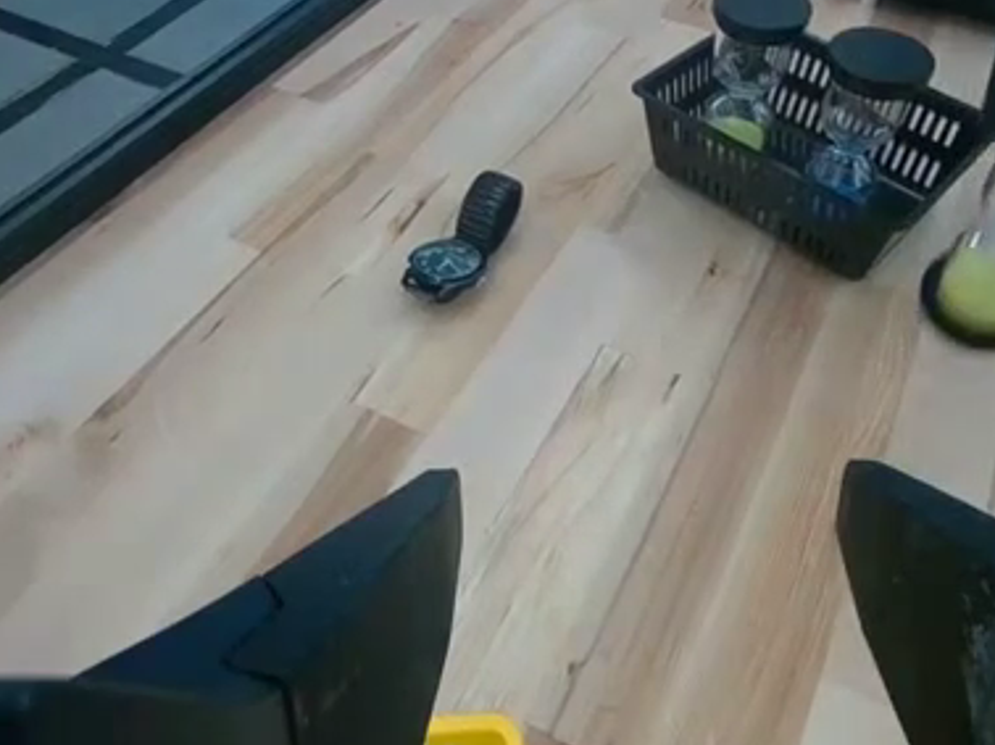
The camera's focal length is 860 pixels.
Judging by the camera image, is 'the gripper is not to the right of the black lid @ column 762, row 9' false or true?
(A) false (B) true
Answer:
(B)
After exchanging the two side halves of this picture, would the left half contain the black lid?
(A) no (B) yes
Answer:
(B)
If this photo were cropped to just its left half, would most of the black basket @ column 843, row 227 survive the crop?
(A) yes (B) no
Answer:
(B)
